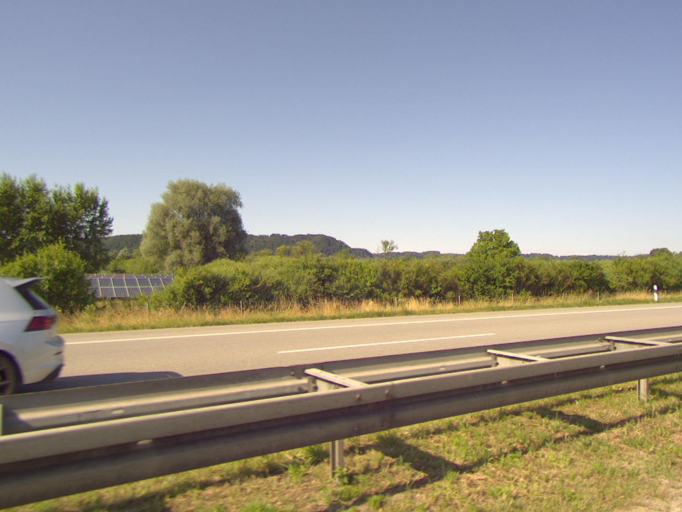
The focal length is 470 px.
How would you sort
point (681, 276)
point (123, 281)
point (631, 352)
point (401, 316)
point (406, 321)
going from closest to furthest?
point (631, 352), point (406, 321), point (401, 316), point (123, 281), point (681, 276)

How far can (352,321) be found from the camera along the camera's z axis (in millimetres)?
14384

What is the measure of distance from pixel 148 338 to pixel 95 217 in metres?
69.4

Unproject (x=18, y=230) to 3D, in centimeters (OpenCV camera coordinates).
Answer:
(-4239, -325, 6035)

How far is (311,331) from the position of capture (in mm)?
11784

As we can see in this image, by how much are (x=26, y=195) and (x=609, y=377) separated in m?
69.7

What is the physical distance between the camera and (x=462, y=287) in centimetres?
3756

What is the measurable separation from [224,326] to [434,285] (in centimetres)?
2860

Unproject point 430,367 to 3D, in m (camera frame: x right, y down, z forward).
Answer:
(0.78, 0.94, 4.20)

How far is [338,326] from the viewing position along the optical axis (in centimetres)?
1324

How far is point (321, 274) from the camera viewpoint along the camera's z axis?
2990 cm

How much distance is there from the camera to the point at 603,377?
4356mm

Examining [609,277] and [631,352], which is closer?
[631,352]

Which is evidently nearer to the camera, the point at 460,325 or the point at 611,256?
the point at 460,325

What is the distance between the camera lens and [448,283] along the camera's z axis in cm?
3553

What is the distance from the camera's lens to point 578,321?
14.7 metres

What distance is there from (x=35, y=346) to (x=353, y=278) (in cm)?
2621

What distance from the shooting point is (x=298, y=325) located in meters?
13.2

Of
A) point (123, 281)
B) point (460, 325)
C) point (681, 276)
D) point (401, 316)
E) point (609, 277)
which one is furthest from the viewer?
point (681, 276)

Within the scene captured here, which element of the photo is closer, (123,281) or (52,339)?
(52,339)

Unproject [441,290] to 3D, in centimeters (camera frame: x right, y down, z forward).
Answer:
(721, 243, 3449)

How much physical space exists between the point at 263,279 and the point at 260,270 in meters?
0.56

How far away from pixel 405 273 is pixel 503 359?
94.0ft
